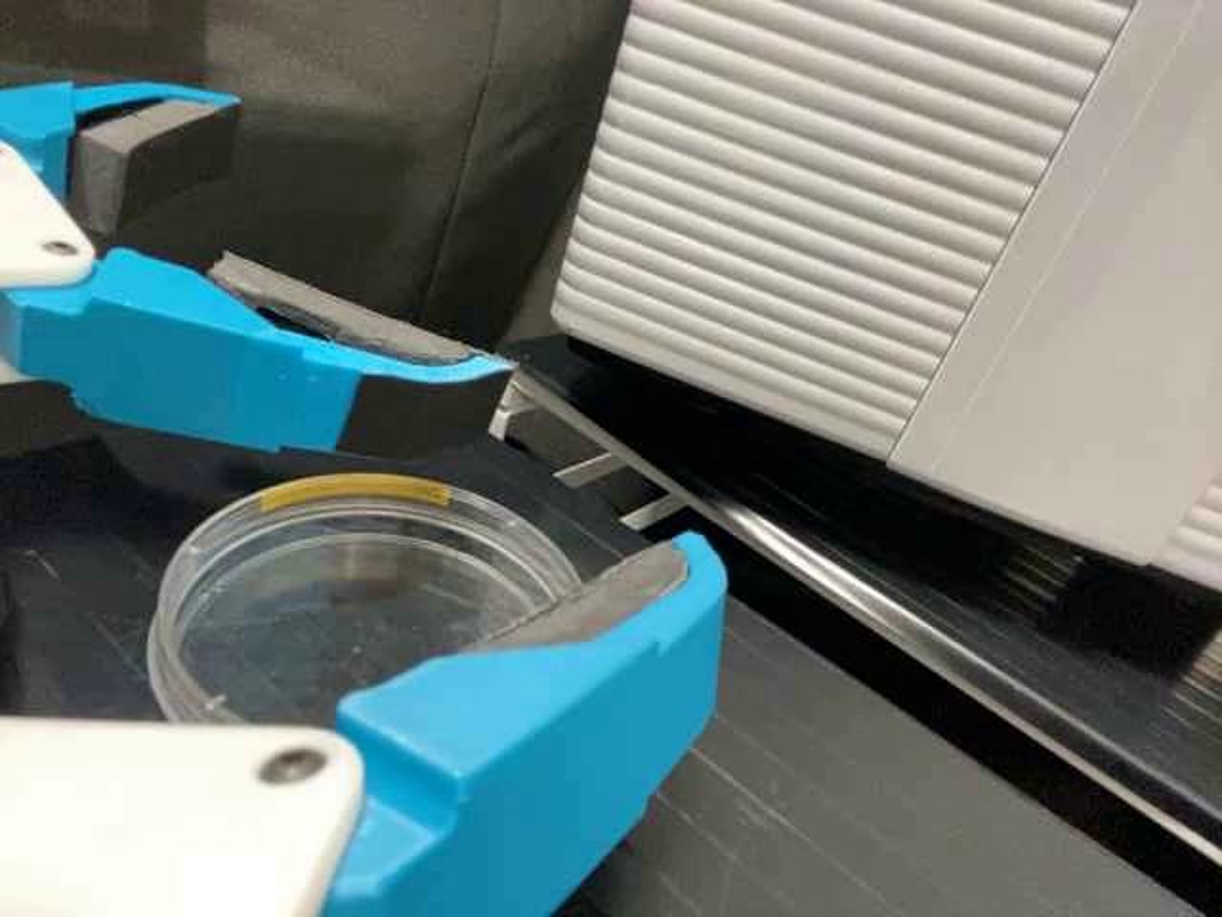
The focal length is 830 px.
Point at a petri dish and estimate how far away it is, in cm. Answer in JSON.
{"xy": [325, 583], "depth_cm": 19.9}
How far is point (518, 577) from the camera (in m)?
0.214
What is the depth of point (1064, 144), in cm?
20.8
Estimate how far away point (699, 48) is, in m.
0.223
